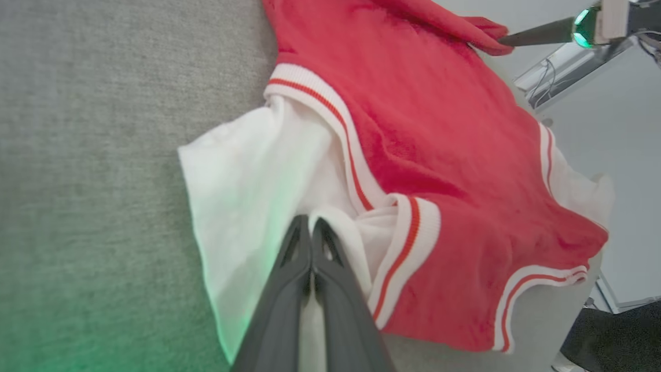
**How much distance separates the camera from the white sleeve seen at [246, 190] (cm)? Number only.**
10

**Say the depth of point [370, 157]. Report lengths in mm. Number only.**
143

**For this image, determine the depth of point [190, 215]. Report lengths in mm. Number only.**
88

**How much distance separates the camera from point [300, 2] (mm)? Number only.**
155

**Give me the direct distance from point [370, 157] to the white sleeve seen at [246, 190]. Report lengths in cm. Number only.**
7

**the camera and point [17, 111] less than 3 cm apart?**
No

